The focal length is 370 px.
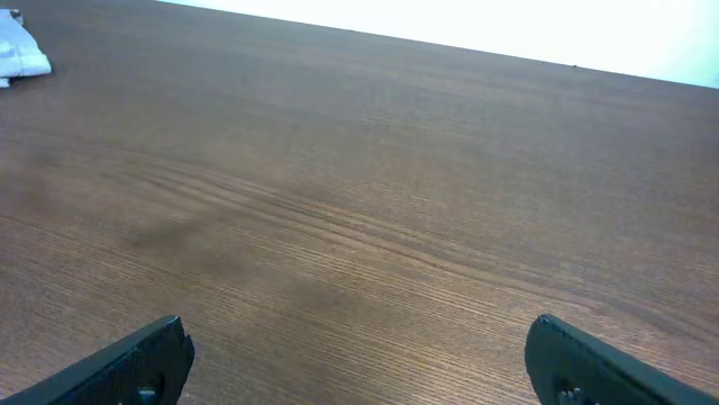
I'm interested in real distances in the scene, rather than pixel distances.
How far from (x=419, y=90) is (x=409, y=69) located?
6.1 cm

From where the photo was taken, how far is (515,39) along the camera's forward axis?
21.38 inches

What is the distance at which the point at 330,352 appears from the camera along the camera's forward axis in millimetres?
225

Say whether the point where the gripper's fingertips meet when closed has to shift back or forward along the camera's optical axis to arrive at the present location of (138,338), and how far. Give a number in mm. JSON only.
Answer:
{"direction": "back", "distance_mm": 17}

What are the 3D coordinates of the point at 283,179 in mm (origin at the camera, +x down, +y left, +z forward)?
(-20, 67, 336)

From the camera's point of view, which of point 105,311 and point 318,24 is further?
point 318,24

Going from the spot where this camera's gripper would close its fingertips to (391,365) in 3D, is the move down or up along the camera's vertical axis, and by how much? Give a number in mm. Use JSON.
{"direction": "down", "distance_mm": 65}

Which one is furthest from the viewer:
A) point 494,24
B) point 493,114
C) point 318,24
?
point 318,24

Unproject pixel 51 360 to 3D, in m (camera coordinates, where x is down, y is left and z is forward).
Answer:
(0.095, 0.183, 0.216)

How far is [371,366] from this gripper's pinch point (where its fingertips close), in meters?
0.142

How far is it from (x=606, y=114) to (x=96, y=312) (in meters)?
0.549

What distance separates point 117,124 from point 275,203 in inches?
8.61

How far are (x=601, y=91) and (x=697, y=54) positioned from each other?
14.6cm

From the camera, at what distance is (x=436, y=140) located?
389 mm

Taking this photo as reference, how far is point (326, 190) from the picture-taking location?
0.328 metres

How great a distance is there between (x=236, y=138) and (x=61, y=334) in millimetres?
220

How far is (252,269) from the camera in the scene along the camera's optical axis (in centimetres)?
26.6

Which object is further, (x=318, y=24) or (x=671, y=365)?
(x=318, y=24)

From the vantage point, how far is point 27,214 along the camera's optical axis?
29.5cm

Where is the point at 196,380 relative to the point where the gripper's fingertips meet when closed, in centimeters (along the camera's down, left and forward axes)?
(7.0, 9.3, 11.6)

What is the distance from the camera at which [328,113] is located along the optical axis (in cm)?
41.9

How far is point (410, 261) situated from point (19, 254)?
291 millimetres

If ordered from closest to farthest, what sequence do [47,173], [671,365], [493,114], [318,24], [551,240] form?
[671,365] → [551,240] → [47,173] → [493,114] → [318,24]

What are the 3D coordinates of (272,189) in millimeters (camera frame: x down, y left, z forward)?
(-11, 75, 327)

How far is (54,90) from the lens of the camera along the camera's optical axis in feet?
1.419

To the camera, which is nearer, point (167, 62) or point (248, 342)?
point (248, 342)

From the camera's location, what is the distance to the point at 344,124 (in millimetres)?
403
